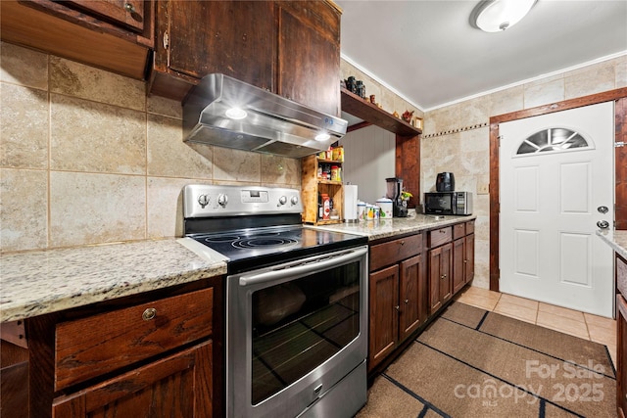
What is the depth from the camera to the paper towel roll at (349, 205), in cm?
185.7
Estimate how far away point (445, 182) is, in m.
2.875
